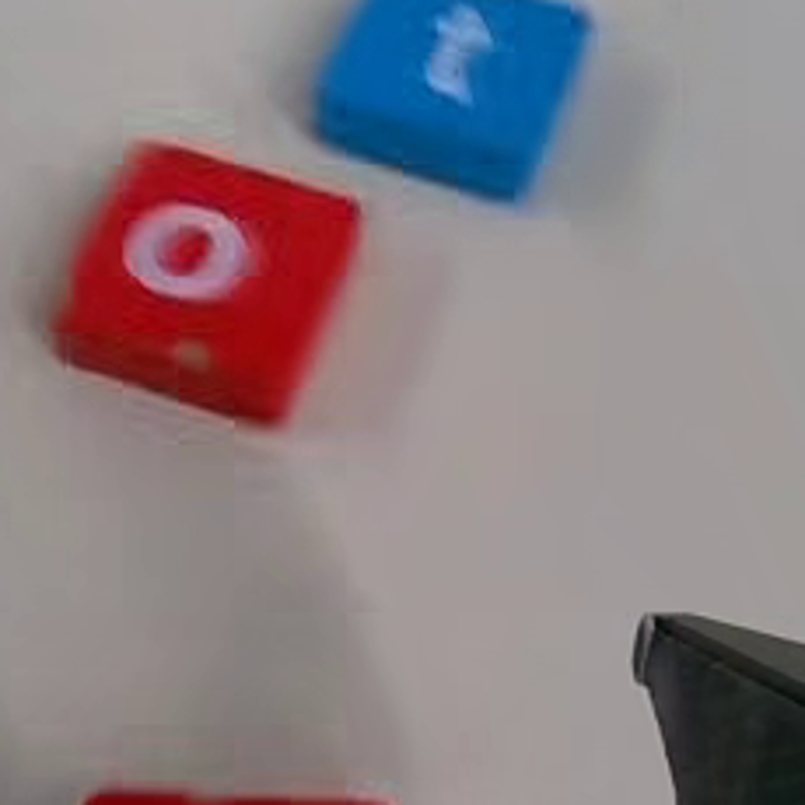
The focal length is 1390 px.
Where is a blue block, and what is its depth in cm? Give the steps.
Position in the image: (449, 75)
Endpoints: (344, 39), (556, 110)
Size in the image = √((556 - 344)² + (110 - 39)²) = 224 px
Physical size ≈ 3.0 cm
Distance = focal length · physical size / size in the image = 1390 · 3.0 / 224 = 18.6 cm
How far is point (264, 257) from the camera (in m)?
0.171
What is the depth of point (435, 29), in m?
0.186
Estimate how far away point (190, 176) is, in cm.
17.6
